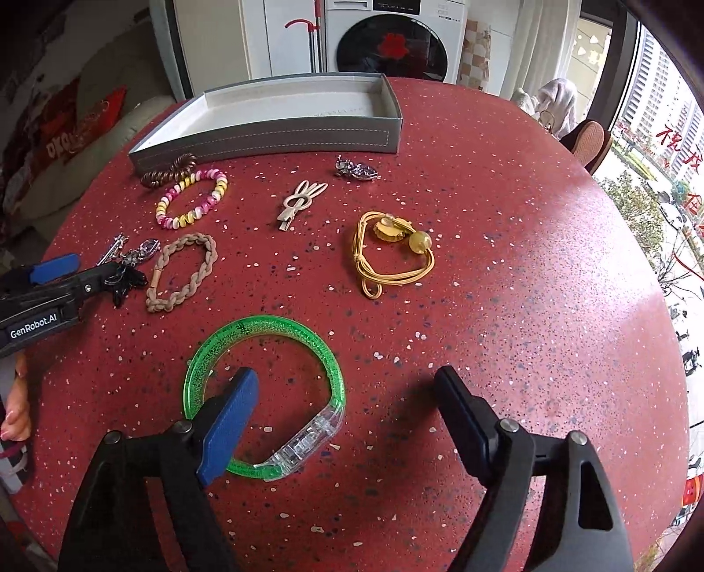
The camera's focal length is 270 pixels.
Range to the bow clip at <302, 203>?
17.9 centimeters.
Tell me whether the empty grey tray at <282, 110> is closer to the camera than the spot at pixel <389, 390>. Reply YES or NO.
NO.
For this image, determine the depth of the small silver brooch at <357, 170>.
19.4 centimeters.
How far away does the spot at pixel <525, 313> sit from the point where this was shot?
13.8 centimeters.
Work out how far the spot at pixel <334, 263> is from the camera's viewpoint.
15.6 centimeters.
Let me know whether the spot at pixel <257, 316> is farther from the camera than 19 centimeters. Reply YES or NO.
NO.
